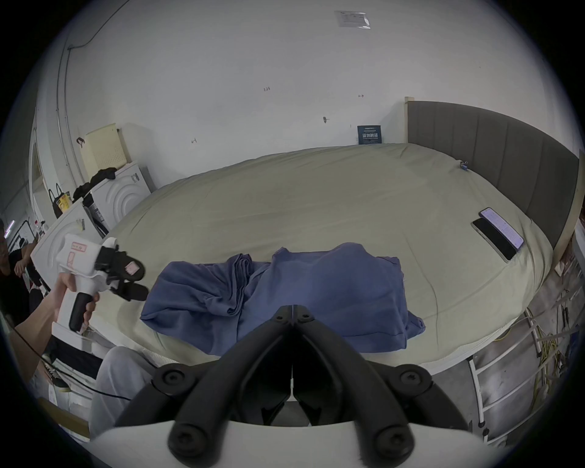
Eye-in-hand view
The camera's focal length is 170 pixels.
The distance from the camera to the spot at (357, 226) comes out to 34.5 cm.
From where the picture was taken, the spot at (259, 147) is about 112.6 cm away.
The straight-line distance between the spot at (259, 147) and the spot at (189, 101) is 69.2 cm.
